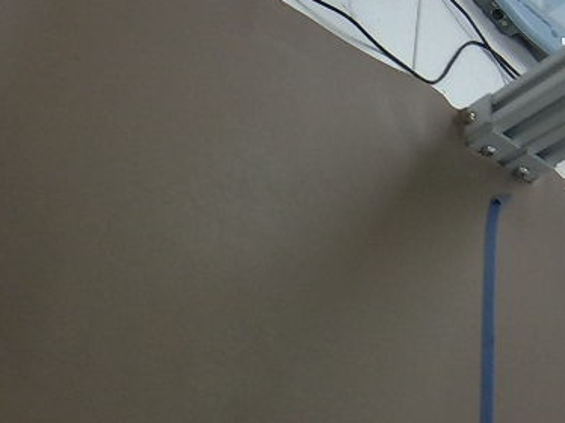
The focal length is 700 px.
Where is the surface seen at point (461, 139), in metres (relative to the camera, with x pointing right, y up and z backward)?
(0.120, 0.048, -0.478)

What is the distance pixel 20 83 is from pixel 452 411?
0.27 metres

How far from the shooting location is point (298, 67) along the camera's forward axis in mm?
420

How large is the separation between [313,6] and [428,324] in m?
0.34

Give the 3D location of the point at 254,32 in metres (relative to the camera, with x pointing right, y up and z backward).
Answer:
(-0.016, 0.103, -0.411)

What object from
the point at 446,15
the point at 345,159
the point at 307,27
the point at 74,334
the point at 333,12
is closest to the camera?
the point at 74,334

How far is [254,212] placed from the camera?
1.172ft

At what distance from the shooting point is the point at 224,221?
34.5 centimetres

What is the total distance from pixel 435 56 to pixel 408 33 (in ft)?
0.12

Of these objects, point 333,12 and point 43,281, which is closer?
point 43,281

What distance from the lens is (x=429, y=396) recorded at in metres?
0.37

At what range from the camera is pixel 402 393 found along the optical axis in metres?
0.36

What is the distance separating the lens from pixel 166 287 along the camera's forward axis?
1.023 feet

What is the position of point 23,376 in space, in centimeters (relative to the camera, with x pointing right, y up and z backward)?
(-9.8, -6.3, -26.2)

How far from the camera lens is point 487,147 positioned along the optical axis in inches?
18.57

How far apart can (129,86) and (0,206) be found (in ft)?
0.31

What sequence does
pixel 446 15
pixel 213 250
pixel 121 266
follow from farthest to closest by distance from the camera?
pixel 446 15
pixel 213 250
pixel 121 266

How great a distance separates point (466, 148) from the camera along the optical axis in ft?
1.57

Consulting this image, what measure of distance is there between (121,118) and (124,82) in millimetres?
21

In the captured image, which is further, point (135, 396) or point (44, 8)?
point (44, 8)

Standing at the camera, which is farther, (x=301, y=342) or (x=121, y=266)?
(x=301, y=342)

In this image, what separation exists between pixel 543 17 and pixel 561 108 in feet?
1.33

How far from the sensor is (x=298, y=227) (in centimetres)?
36.9
